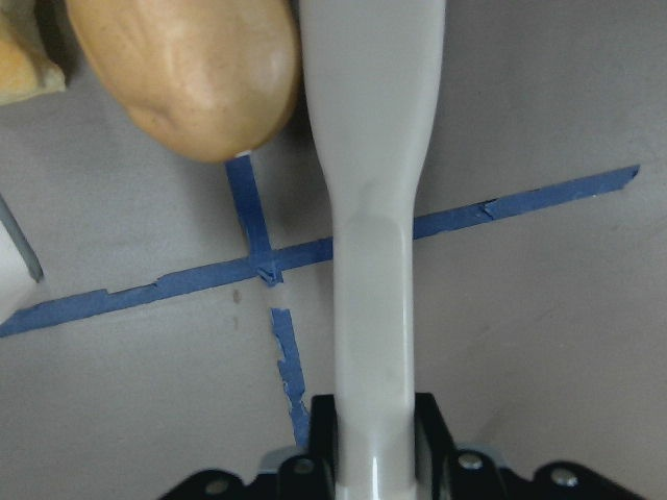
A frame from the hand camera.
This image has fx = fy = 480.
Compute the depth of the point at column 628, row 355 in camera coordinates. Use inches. 10.1 inches
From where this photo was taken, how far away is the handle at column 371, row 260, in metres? 0.130 metres
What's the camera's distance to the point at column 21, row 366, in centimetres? 19.3 centimetres
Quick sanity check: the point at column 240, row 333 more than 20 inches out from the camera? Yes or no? No
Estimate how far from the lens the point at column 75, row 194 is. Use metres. 0.177 metres
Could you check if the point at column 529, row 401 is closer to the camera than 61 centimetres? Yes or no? Yes
